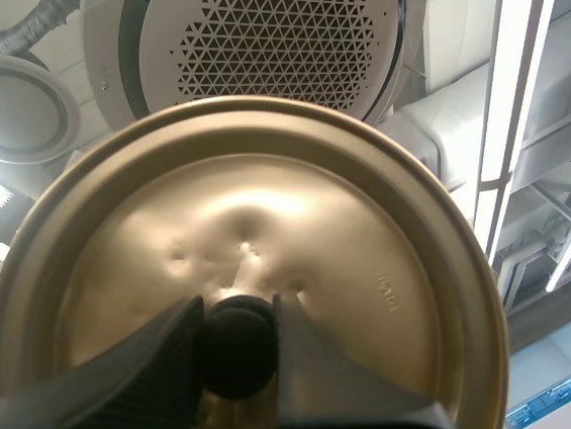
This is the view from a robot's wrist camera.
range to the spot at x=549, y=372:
436.1 centimeters.
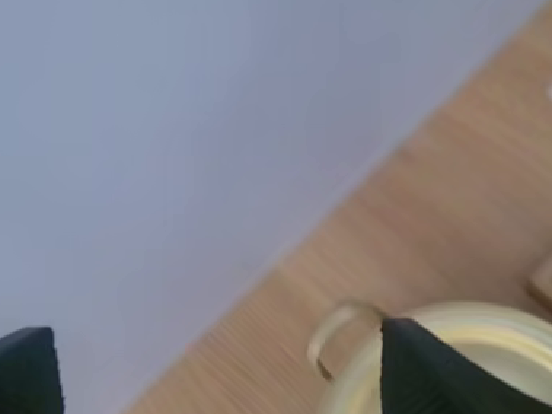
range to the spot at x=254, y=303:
44.6 centimeters.
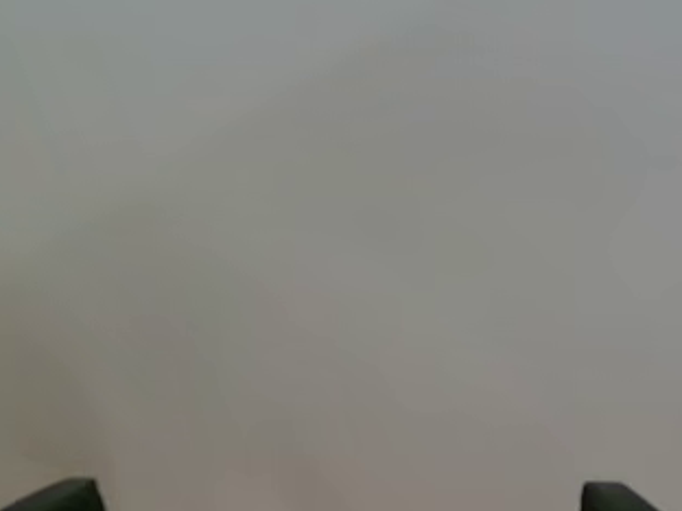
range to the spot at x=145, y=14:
28.1 centimeters.
